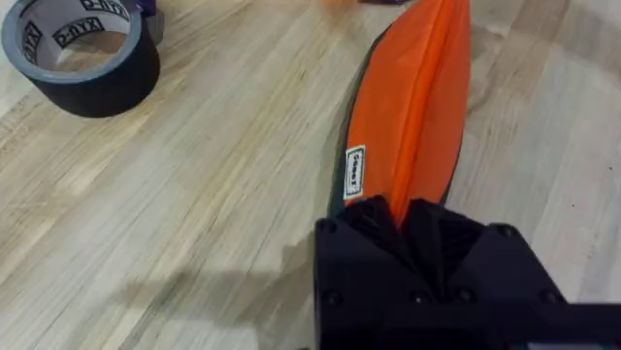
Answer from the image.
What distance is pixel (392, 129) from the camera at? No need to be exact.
Roughly 0.21 m.
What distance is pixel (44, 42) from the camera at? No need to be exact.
Roughly 0.28 m.
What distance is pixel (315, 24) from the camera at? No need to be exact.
Roughly 0.34 m.
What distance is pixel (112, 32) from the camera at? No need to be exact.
Roughly 0.31 m.
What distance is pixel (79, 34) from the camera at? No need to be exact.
Roughly 0.30 m.
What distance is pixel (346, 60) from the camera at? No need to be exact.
Roughly 0.33 m.
